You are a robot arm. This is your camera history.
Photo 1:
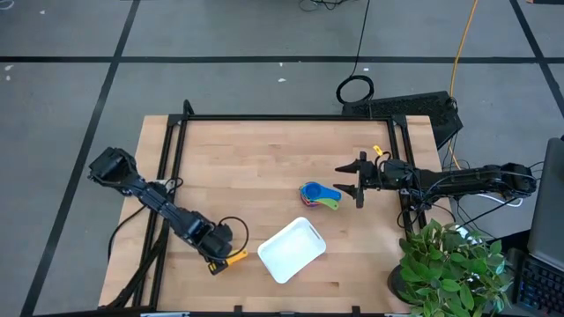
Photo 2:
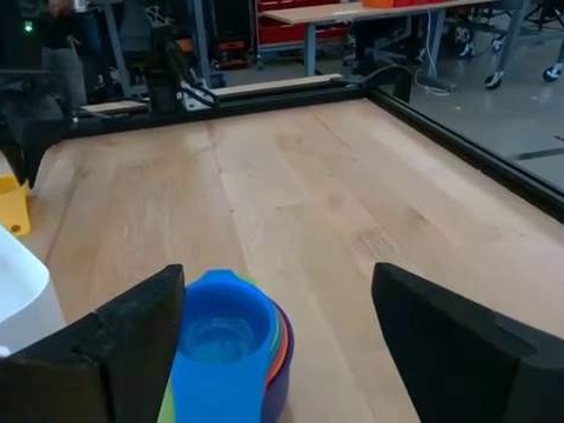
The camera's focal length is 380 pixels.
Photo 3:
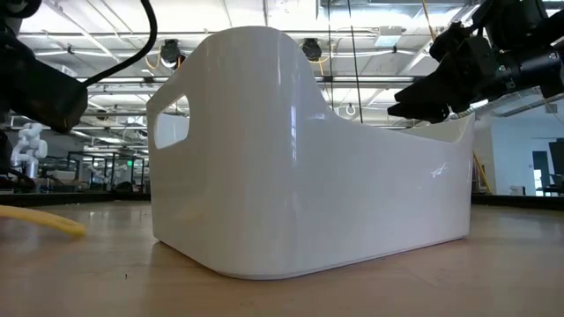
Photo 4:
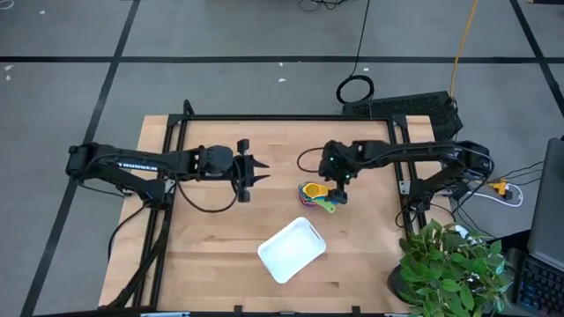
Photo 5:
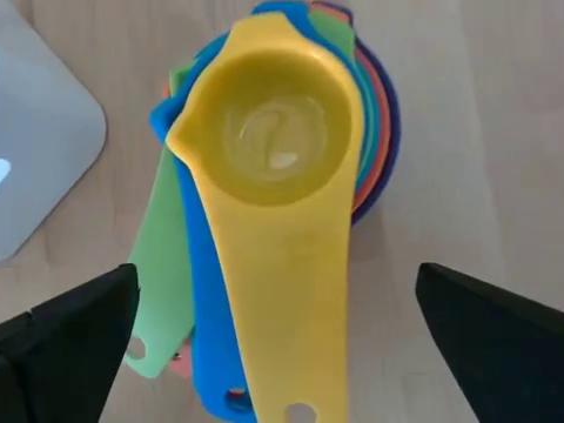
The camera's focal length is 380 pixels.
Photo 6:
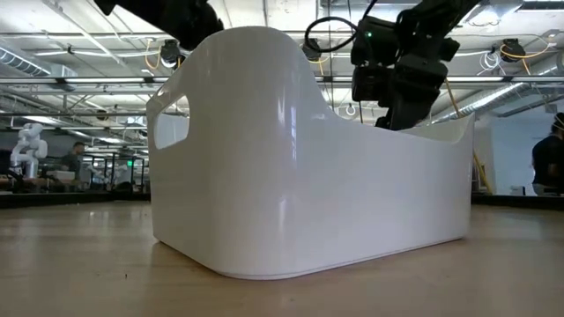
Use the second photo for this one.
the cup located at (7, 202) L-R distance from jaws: Left by 28.7 cm
